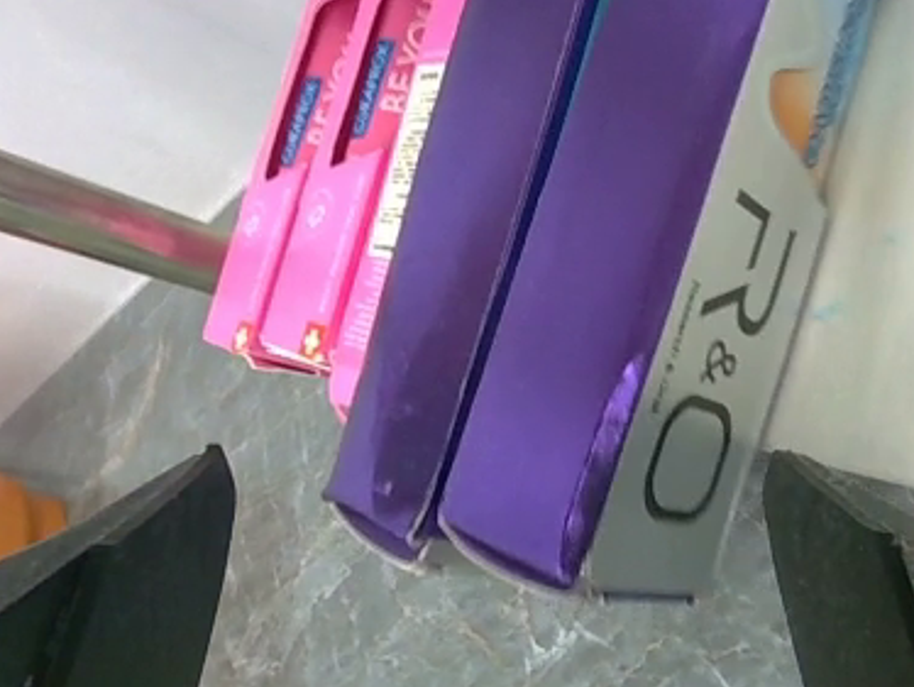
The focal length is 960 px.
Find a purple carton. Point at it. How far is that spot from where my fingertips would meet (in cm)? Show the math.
Where the fingertips would meet: pixel (498, 480), depth ≈ 14.9 cm
Purple carton: pixel (670, 248), depth ≈ 16.4 cm
Ahead = object depth − fingertip depth = 16.4 − 14.9 = 1.5 cm
Right of the fingertips ≈ 2.9 cm
Down from the fingertips ≈ -3.8 cm
Total distance = √(ahead² + right² + down²) = √(1.5² + 2.9² + (-3.8)²) = 5.0 cm
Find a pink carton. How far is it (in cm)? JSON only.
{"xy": [301, 326], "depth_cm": 27.7}
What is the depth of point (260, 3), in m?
0.450
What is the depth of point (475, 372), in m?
0.192
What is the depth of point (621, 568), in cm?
16.9
